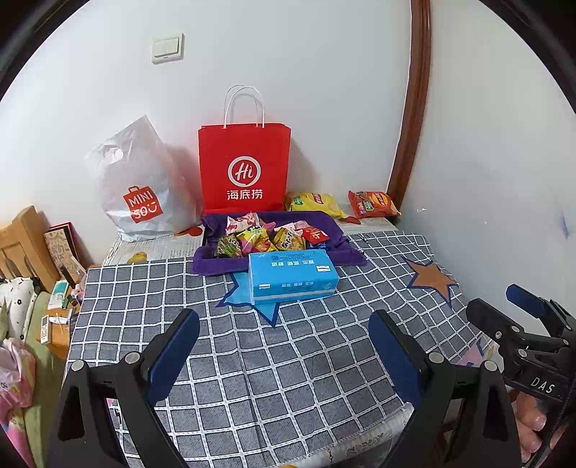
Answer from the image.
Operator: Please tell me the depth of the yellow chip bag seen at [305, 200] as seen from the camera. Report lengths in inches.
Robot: 26.2
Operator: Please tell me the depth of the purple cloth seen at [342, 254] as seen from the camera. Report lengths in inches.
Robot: 18.9
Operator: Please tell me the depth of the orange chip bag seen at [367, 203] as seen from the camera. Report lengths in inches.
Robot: 28.3
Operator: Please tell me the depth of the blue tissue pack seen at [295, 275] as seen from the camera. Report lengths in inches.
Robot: 14.9
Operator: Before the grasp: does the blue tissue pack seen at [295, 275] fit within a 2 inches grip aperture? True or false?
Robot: false
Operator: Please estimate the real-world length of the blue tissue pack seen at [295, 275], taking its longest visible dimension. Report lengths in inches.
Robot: 6.2
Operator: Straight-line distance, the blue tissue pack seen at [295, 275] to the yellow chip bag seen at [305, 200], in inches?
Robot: 13.8
